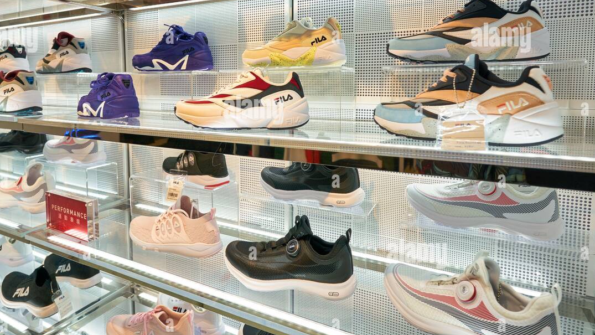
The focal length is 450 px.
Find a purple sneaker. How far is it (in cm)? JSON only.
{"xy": [176, 53], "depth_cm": 126.5}
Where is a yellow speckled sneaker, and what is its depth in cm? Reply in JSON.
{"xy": [301, 46], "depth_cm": 108.8}
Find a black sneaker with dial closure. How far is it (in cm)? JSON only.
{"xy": [295, 262], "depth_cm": 96.3}
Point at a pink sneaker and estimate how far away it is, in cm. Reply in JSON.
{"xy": [179, 231], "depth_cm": 112.7}
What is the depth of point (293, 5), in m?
1.224
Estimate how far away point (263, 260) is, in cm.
99.7
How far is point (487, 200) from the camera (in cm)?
88.7
